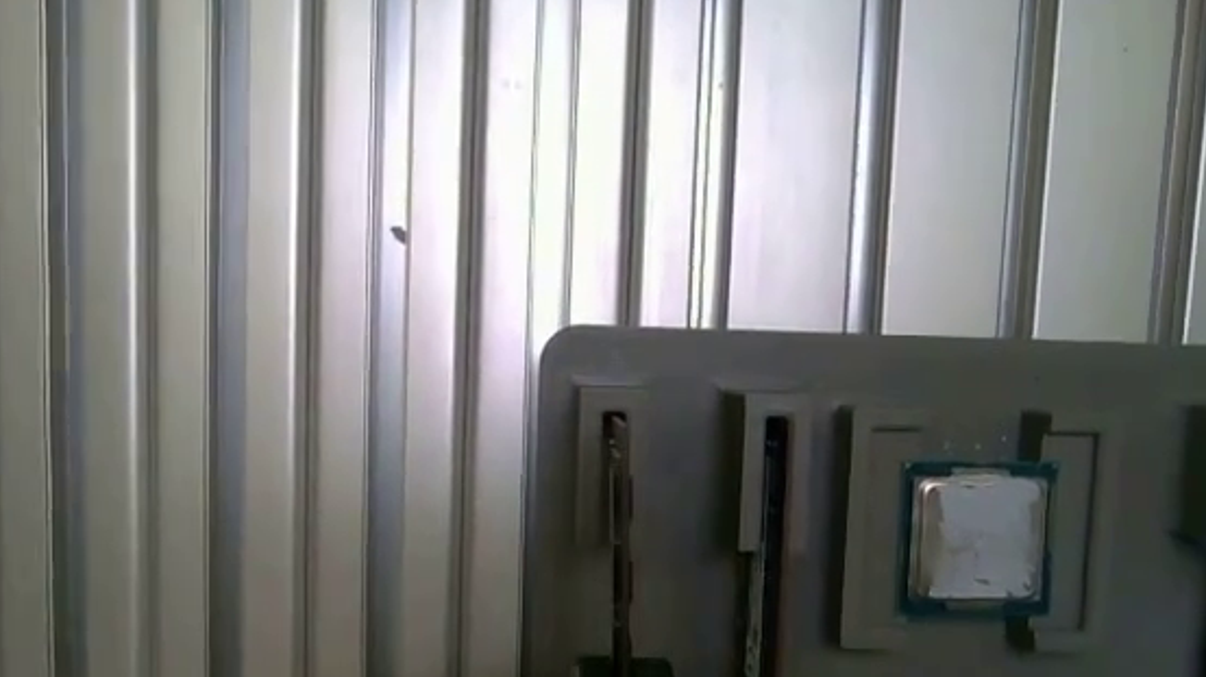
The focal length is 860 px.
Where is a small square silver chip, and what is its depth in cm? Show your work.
Location: (976, 517)
Edge pixels: (974, 603), (982, 470)
Span in the image = sqrt((982 - 974)^2 + (603 - 470)^2) = 133 px
Actual span ≈ 3.1 cm
Depth = focal length * actual span / span in the image = 860 * 3.1 / 133 = 20.0 cm
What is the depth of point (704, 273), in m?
0.212
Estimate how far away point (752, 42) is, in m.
0.208
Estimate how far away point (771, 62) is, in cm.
20.9
